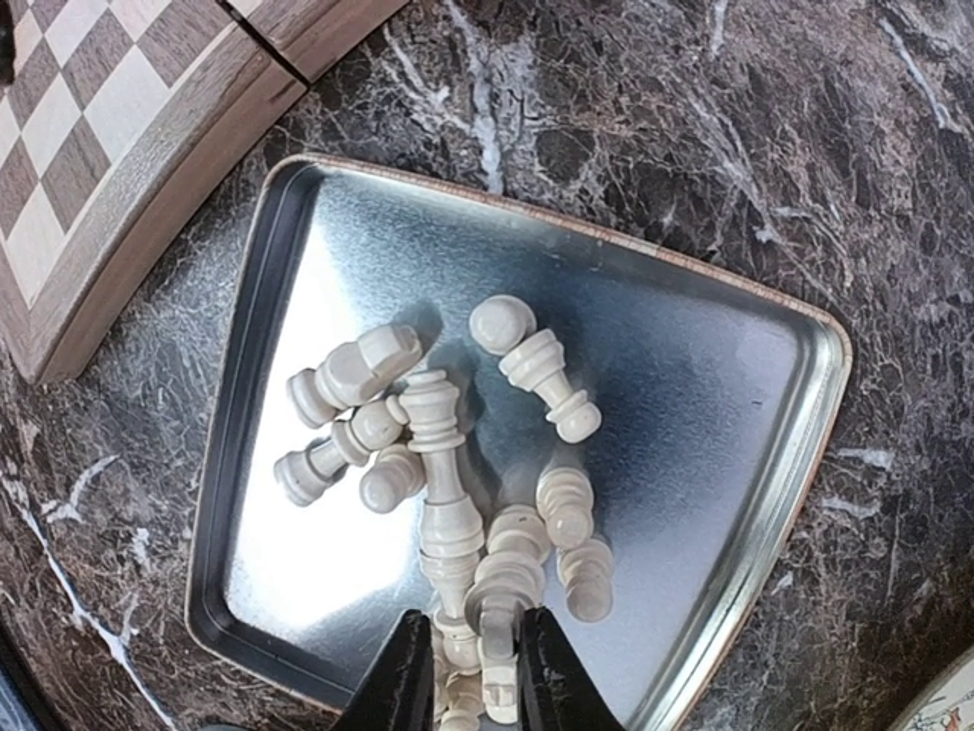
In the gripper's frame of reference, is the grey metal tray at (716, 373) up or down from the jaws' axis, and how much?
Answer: Go 29 millimetres up.
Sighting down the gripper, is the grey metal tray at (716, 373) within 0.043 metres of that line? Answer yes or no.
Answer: No.
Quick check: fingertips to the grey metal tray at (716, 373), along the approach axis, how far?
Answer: That'd be 56 millimetres.
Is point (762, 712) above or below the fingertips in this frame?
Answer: Point (762, 712) appears below the fingertips in the frame.
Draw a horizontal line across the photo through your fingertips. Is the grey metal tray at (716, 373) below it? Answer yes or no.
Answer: No.
